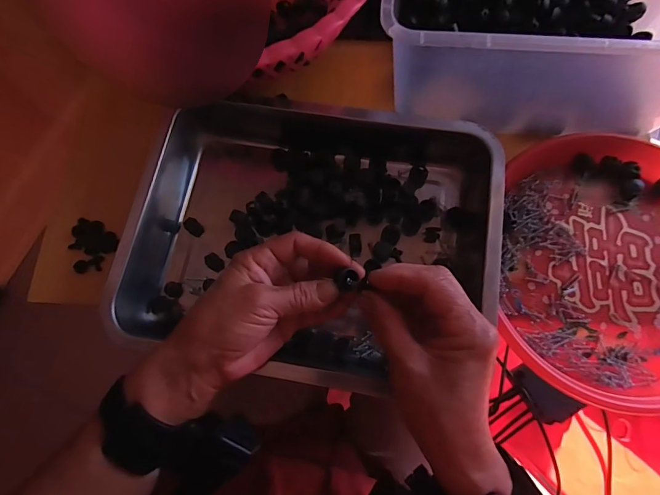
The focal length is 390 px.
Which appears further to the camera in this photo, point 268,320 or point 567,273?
point 567,273

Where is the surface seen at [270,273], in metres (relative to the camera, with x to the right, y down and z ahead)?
(-0.042, 0.019, 0.279)

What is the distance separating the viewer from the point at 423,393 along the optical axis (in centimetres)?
21.8

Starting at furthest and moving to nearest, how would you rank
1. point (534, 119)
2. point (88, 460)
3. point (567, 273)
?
point (534, 119)
point (567, 273)
point (88, 460)

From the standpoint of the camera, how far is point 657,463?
516 millimetres

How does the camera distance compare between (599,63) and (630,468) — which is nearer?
(599,63)

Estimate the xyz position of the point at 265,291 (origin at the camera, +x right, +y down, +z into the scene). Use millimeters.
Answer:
(-42, 29, 255)

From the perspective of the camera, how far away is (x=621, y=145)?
36.5 cm

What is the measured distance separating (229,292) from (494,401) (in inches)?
16.19

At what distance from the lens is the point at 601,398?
30.3cm

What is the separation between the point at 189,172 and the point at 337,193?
14.3 centimetres

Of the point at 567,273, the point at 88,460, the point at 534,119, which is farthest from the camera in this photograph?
the point at 534,119

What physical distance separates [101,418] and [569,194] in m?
0.42

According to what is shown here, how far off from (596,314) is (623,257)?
0.06 meters

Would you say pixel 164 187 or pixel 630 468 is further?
pixel 630 468

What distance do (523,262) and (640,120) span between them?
0.608 feet

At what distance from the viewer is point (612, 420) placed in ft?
1.76

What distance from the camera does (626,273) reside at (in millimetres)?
348

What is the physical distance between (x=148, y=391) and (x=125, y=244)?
0.443 ft

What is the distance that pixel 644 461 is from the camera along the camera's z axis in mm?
520

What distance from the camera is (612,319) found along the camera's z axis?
33.7 centimetres

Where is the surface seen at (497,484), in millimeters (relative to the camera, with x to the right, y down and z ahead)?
(93, 131, 216)

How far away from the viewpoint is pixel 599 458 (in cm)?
51.1
